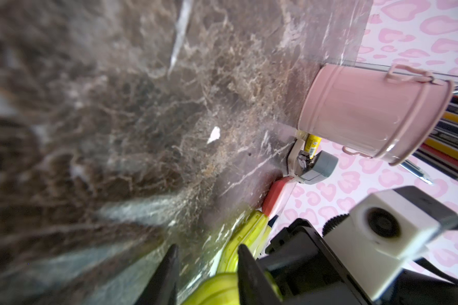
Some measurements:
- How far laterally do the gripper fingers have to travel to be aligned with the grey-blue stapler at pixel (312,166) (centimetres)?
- Right: 17.0cm.
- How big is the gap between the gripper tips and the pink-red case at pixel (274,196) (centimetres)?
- 20.7cm.
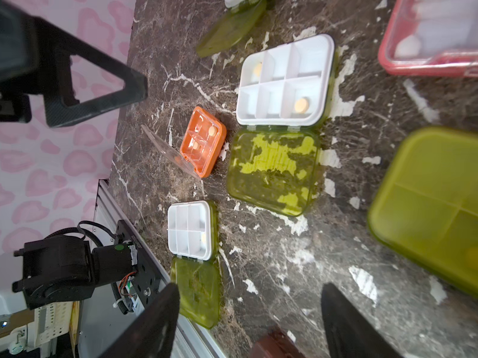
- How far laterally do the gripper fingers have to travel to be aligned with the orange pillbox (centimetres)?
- Left: 6.1cm.
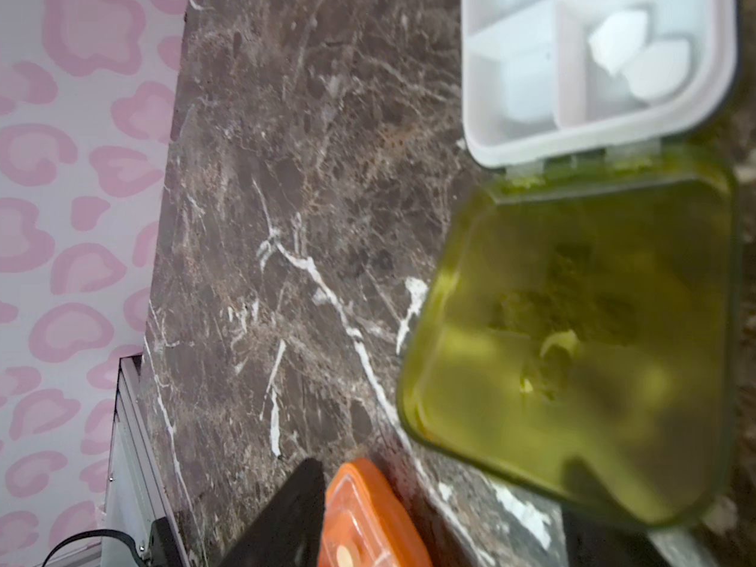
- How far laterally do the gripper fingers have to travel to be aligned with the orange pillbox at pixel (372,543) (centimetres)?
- Left: 2.5cm.
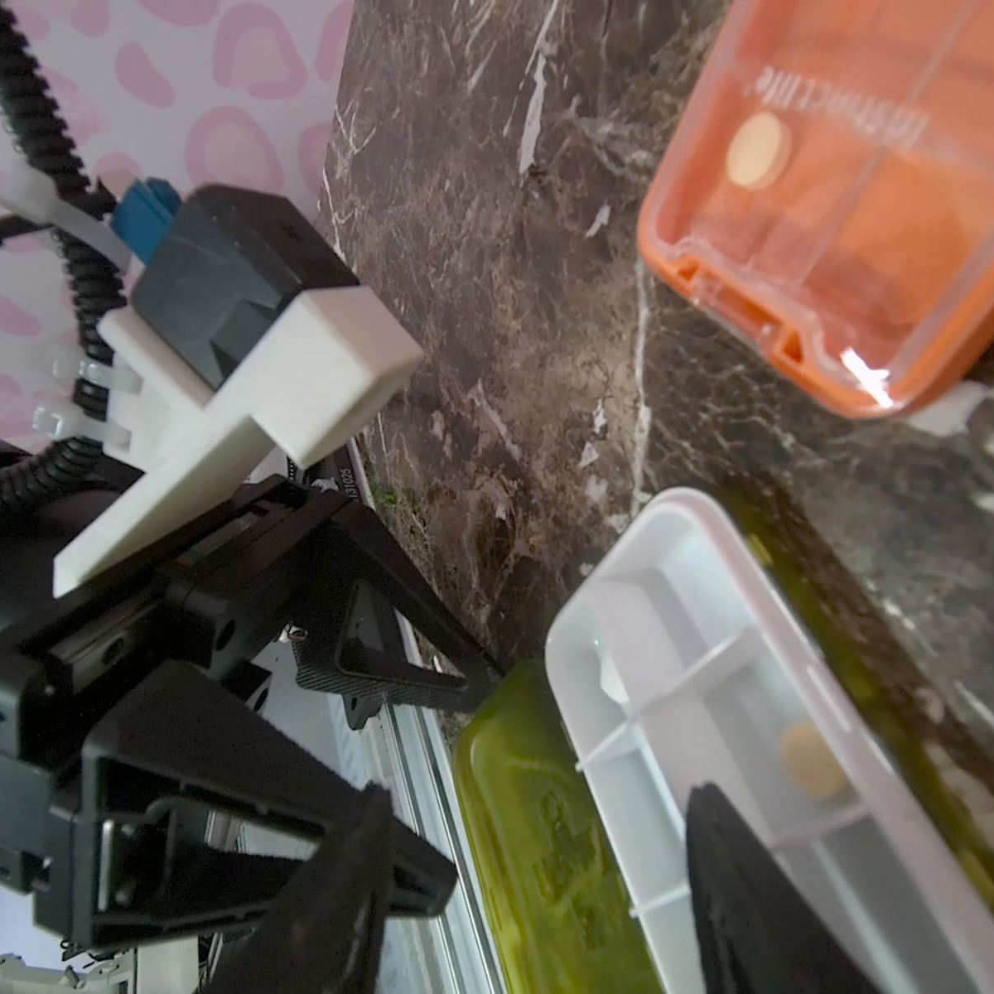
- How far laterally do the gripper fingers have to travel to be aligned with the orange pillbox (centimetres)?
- Right: 5.8cm.
